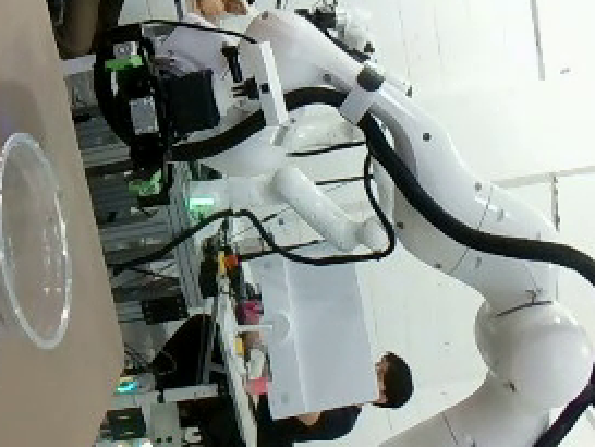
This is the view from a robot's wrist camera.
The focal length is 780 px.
Which is the closer of the two, the point at (168, 129) or the point at (569, 221)?
Options: the point at (168, 129) | the point at (569, 221)
Answer: the point at (168, 129)
camera to the point at (539, 136) distance pls
Options: 3.9 m | 1.9 m
Answer: 3.9 m
Give me the depth of the point at (467, 57).
Options: 0.5 m | 1.9 m | 1.0 m | 3.8 m
Answer: 3.8 m
I want to know how far the point at (118, 428) is from the camera.
Options: 5.2 m | 2.9 m
Answer: 2.9 m
Does the point at (297, 391) sit beyond the 1 m mark from the camera?
Options: Yes | No
Answer: Yes
